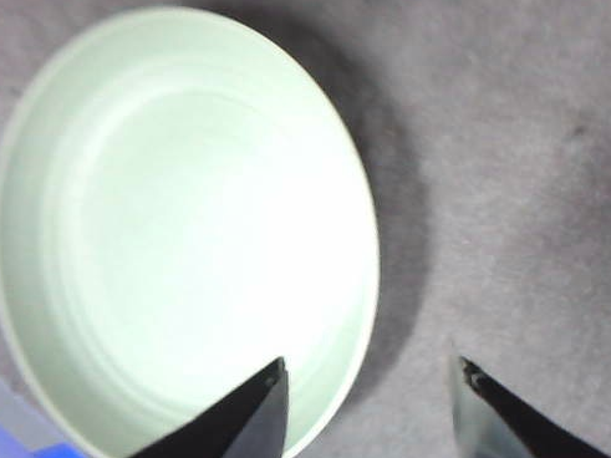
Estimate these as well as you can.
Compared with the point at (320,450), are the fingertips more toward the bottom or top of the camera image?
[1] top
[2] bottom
[1] top

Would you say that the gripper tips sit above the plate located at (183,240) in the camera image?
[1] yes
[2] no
[2] no

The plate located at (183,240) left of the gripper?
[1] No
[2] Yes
[2] Yes

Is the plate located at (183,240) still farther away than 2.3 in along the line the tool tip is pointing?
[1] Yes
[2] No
[1] Yes

